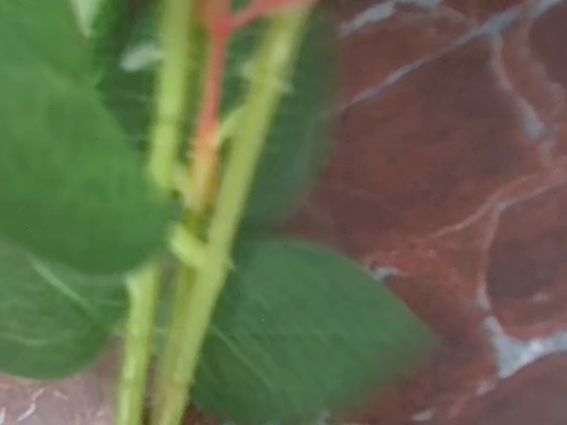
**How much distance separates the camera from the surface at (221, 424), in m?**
0.095 m.

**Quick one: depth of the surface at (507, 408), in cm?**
9.7 cm.

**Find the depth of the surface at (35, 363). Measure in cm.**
9.0 cm.

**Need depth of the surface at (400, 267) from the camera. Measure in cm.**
9.5 cm.

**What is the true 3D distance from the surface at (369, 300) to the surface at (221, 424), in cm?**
3.4 cm.

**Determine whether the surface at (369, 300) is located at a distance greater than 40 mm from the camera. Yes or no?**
Yes.

